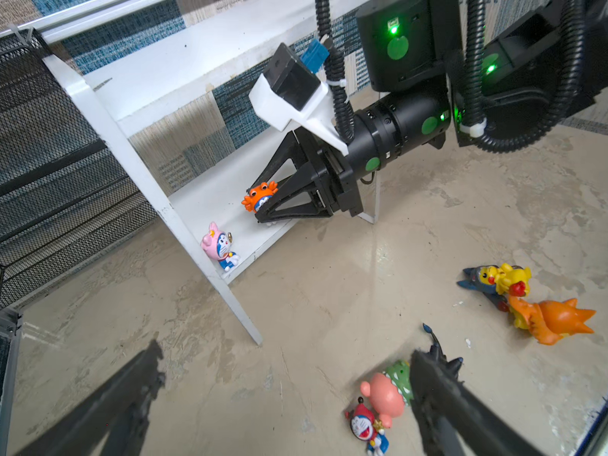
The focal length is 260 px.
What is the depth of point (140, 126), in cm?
16.5
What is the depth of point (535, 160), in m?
0.490
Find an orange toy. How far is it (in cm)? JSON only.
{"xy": [554, 320], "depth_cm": 29.2}
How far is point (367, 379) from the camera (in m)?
0.327
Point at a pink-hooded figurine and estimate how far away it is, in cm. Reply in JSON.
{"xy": [217, 241], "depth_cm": 25.7}
